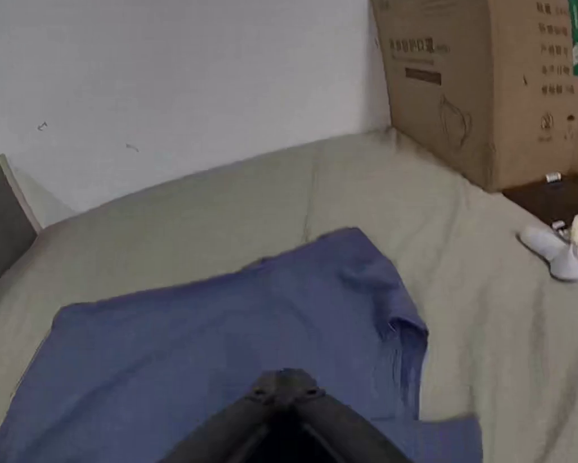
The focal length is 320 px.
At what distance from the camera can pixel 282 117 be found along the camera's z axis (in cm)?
107.5

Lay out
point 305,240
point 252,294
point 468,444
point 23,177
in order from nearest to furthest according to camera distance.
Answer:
point 468,444 → point 252,294 → point 305,240 → point 23,177

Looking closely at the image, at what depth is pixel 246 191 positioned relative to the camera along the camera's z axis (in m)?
0.841

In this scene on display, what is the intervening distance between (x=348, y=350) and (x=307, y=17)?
101.0 centimetres

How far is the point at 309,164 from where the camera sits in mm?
906

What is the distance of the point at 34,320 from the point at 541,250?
3.236 feet

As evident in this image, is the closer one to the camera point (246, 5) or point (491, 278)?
point (491, 278)

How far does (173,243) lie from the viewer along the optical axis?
0.685 metres

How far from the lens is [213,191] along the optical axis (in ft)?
2.963

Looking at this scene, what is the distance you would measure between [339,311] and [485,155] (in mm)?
464

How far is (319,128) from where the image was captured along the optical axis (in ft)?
3.624

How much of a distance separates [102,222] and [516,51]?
3.931ft

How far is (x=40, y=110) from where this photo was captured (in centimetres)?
92.5

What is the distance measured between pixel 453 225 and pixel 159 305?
52.2 centimetres

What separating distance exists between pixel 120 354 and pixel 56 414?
0.142m

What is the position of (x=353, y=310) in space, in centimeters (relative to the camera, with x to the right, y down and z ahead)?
(8.3, 10.1, 39.8)

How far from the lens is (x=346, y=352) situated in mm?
350

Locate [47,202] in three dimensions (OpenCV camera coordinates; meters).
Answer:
(-1.029, -0.133, 1.108)

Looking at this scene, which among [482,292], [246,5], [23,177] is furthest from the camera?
[23,177]

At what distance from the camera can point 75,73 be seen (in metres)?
0.890

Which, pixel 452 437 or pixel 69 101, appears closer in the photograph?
pixel 452 437

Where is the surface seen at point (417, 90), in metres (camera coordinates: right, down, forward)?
(0.365, -0.398, 0.805)

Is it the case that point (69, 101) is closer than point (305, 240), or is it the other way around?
point (305, 240)
